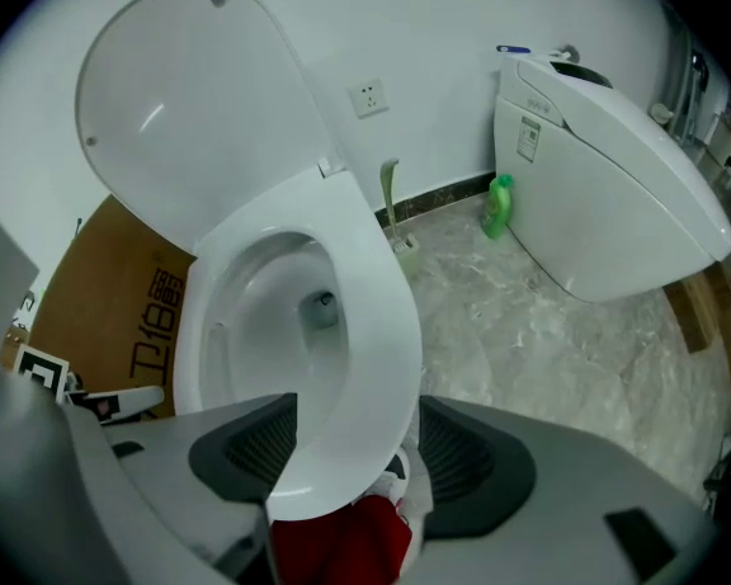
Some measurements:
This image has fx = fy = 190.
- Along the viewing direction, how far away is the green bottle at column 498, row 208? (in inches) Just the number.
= 19.7
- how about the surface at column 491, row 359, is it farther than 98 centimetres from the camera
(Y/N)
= N.
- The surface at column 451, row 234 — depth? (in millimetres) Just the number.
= 664
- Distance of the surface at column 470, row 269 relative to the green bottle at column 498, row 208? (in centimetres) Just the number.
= 20.9
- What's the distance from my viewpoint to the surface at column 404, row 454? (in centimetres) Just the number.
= 38.9
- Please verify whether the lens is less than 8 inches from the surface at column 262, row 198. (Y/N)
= N.
